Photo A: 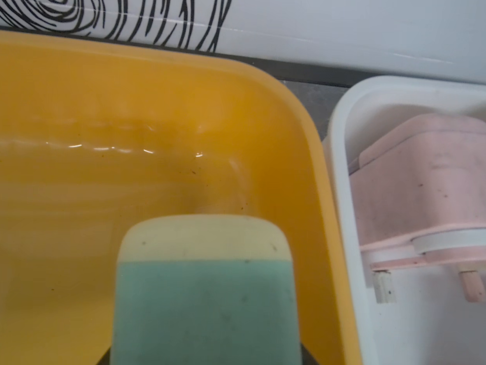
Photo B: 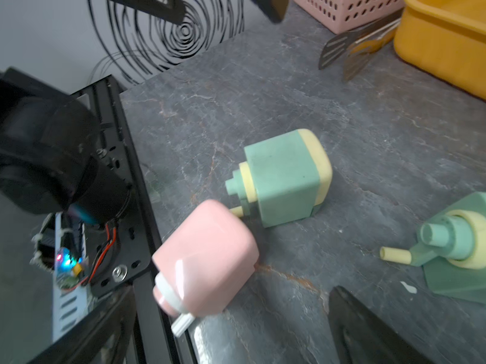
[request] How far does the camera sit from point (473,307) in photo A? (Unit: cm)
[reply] Roughly 22.1 cm.
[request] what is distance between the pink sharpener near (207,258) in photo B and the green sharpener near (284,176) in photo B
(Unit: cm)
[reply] Approximately 8.2 cm.
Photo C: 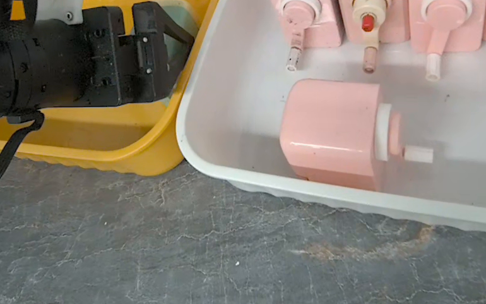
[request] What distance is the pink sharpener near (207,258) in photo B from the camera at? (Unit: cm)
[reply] Its depth is about 13.8 cm.
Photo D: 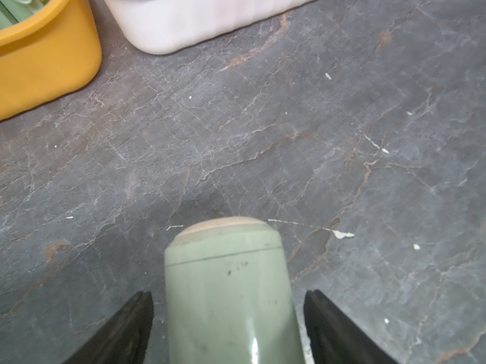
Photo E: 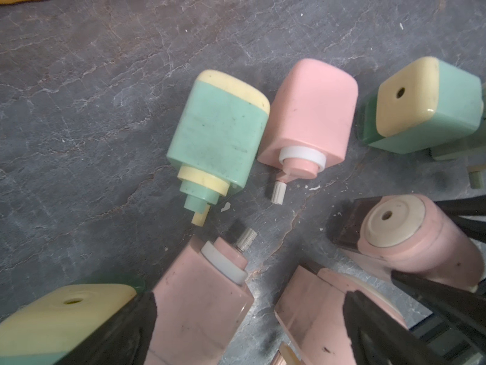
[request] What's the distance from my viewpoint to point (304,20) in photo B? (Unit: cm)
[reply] It's roughly 41.9 cm from the lens.
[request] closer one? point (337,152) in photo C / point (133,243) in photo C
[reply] Point (337,152) in photo C sits closer.
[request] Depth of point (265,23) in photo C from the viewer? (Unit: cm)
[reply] That's 41.6 cm.
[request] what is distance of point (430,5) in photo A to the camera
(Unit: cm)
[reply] 27.2 cm, roughly.
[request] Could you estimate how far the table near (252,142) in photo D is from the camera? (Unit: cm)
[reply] It's about 19.2 cm away.
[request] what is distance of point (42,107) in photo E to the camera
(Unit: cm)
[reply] I'd say 18.4 cm.
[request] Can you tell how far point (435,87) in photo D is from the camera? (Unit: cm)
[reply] Its depth is about 21.9 cm.
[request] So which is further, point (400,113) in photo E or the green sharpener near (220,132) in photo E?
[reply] The farther one is point (400,113) in photo E.
